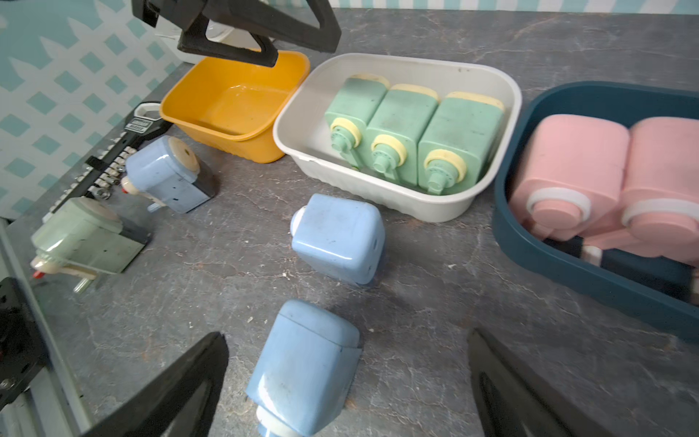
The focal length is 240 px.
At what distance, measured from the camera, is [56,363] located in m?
0.299

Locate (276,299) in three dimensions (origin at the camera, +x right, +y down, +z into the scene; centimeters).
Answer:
(-7.4, 8.9, 26.6)

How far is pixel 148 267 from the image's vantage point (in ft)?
1.093

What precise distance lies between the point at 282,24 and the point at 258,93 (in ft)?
1.155

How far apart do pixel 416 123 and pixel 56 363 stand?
49.3cm

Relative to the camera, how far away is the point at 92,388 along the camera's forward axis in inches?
10.71

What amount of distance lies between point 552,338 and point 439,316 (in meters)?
0.083

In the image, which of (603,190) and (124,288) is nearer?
(603,190)

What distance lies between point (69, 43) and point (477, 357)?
0.812m

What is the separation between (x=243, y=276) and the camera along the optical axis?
289 mm

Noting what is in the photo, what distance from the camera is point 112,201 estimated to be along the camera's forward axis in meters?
0.425

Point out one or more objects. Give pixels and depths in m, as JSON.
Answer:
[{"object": "dark blue tray", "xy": [529, 250], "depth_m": 0.178}]

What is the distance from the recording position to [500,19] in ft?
1.261

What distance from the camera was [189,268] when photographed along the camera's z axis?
31.6 centimetres

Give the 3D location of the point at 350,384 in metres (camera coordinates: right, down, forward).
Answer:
(0.005, 0.133, 0.202)

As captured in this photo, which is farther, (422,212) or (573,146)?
(422,212)

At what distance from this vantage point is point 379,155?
23.6 centimetres

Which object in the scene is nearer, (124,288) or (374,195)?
(374,195)
